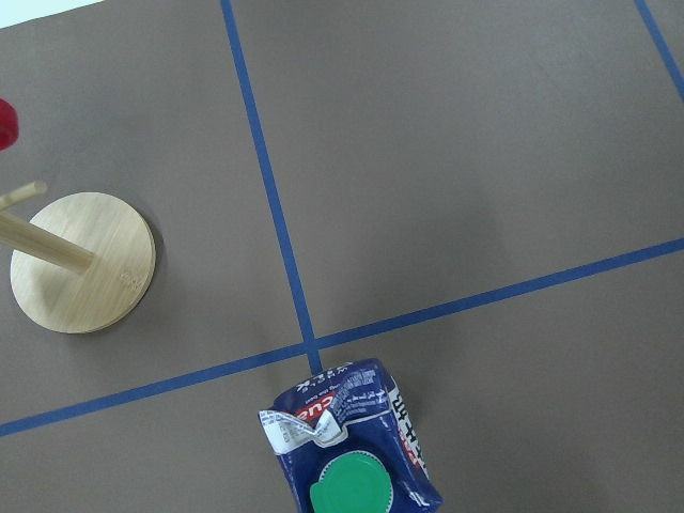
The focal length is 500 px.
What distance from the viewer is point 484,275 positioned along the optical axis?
1.429ft

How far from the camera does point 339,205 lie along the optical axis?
45.5 centimetres

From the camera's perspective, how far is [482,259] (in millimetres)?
439

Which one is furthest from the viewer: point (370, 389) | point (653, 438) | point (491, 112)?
point (491, 112)

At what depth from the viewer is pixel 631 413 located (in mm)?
405

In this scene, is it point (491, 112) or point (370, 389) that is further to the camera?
point (491, 112)

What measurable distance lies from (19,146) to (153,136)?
13.2cm

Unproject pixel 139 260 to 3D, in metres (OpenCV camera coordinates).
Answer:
(-0.179, 0.001, 0.437)

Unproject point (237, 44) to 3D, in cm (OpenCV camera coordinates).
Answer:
(-10.5, -21.5, 49.7)

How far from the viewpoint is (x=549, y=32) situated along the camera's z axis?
19.17 inches

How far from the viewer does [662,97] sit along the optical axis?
0.467 meters

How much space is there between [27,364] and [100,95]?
0.863 feet

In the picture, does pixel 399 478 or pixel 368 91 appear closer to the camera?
pixel 399 478

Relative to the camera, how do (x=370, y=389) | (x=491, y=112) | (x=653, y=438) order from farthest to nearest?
(x=491, y=112), (x=653, y=438), (x=370, y=389)

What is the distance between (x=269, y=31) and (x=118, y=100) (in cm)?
16.5

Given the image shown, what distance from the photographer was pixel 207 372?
0.425 metres

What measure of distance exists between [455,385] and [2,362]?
39.3 centimetres

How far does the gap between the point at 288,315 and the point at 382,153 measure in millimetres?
174

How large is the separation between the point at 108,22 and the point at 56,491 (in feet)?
1.464

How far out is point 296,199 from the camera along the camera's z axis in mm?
458

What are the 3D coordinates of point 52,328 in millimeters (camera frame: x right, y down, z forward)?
(-249, 60, 427)

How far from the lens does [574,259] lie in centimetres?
43.6

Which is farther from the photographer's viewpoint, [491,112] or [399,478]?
[491,112]
